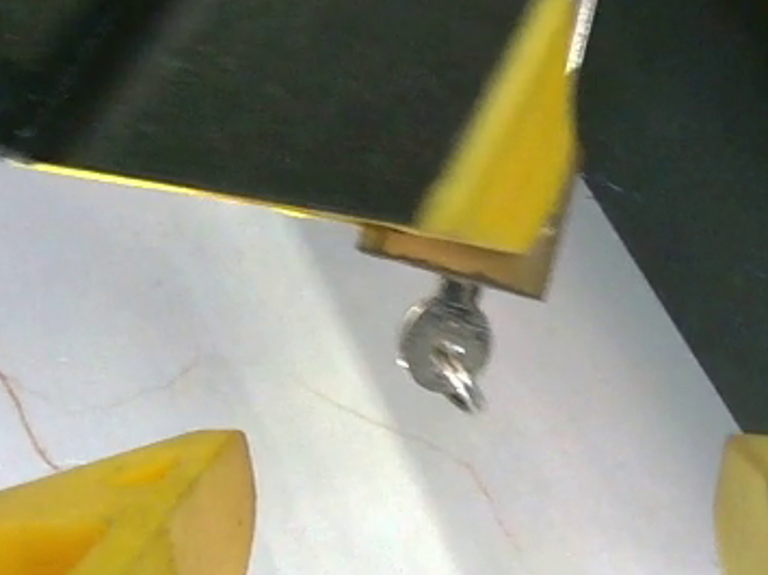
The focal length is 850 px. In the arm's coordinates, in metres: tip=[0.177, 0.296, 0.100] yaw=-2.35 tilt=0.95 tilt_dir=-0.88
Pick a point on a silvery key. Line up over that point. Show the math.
Silvery key: at (446, 351)
Spot straight below the gripper: (421, 533)
Error right in the picture ≈ -0.003 m
Error up in the picture ≈ 0.021 m
Picture right, in the arm's axes = (cos(yaw), sin(yaw)) = (cos(-2.35), sin(-2.35)) = (-0.703, -0.711)
Picture up, in the arm's axes = (-sin(yaw), cos(yaw)) = (0.711, -0.703)
Move = error right × picture right + error up × picture up = -0.003 × (-0.703, -0.711) + 0.021 × (0.711, -0.703) = (0.017, -0.013) m
Target = tip + move = (0.177, 0.296) + (0.017, -0.013) = (0.194, 0.283) m
Distance to move = √(0.017² + (-0.013)²) = 0.021 m
Lined up before moving (within 0.02 m)? 0.021 ≥ 0.02, so no
